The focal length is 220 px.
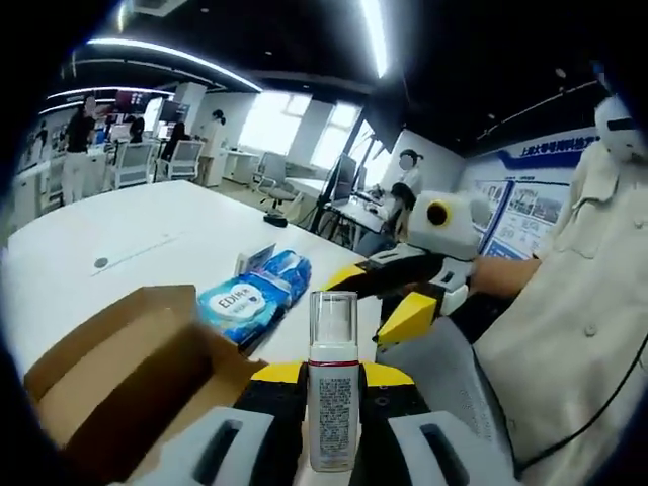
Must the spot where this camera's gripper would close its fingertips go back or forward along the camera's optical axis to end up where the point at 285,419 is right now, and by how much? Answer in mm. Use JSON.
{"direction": "back", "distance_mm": 68}

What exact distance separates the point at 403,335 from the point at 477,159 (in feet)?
13.499

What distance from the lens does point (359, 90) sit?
118.37 inches

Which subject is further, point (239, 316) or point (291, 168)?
point (291, 168)

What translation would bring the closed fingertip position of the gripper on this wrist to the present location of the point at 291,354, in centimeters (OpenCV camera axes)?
(-6.7, 9.7, 19.7)

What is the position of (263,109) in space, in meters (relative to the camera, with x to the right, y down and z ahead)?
(-1.645, -3.610, 3.825)

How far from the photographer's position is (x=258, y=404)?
0.204ft

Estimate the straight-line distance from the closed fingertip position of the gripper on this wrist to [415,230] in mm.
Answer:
150

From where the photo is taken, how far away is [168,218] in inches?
20.59

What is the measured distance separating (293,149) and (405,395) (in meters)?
4.862

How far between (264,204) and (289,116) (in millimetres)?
2369

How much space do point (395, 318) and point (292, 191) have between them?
292.3 cm

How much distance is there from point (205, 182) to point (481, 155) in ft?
15.506

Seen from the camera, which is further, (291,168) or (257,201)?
(291,168)

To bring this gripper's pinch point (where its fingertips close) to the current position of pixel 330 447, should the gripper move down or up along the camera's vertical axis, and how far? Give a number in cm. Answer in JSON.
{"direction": "down", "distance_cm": 5.1}

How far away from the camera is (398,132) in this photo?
1.029 m

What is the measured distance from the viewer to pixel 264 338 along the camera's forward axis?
0.329 meters

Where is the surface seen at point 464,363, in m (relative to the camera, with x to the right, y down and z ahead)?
(0.186, 0.142, 0.239)

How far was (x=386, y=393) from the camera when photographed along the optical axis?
0.233 feet

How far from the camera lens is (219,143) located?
2659 millimetres

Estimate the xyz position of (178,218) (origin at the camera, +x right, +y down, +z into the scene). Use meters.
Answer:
(-0.509, -0.151, 0.551)

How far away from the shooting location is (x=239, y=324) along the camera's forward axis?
276 millimetres

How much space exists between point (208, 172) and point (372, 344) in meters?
3.674

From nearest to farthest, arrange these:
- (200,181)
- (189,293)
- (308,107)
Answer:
(189,293) → (200,181) → (308,107)

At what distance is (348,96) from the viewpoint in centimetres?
335.8

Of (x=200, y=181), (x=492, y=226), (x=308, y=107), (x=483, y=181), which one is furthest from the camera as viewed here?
(x=308, y=107)

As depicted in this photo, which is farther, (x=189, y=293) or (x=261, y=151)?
(x=261, y=151)
